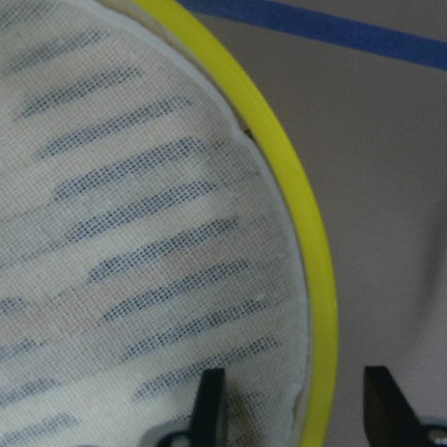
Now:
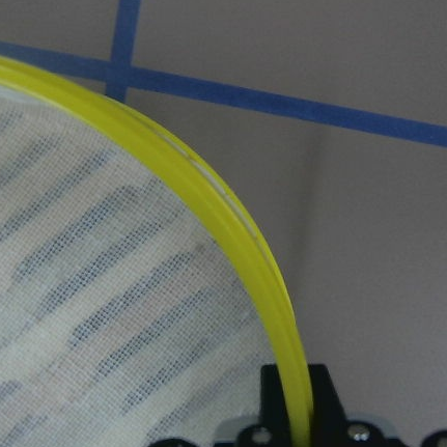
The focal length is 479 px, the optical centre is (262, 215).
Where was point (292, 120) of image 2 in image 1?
[218, 20]
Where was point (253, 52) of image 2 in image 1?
out of view
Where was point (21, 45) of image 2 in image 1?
out of view
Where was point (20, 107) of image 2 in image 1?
out of view
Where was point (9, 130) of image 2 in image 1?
out of view
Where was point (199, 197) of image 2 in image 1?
moved
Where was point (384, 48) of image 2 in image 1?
out of view
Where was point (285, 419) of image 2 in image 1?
on the gripper
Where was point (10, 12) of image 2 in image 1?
out of view
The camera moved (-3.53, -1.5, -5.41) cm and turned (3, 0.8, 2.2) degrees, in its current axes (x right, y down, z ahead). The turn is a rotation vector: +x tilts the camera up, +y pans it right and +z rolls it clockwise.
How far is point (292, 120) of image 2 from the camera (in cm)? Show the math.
Same point in image 1: (218, 20)
Lens distortion: small
Corrected for the turn = (218, 20) rotated by (-3, -0.8, -2.2) degrees = (205, 50)
Disparity in x = 205 - 292 = -87 px
Pixels from centre = 205 - 262 = -57 px
Depth = (focal length * move right - pixels from centre * move ahead) / disparity = (479 * (-3.53) - (-57) * (-5.41)) / (-87) = (-1690.87 - 308.37) / (-87) = -1999.24 / (-87) = 23.0 cm
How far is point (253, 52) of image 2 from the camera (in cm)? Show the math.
Same point in image 1: out of view, so can't triangulate
Depth ~ 22.8 cm
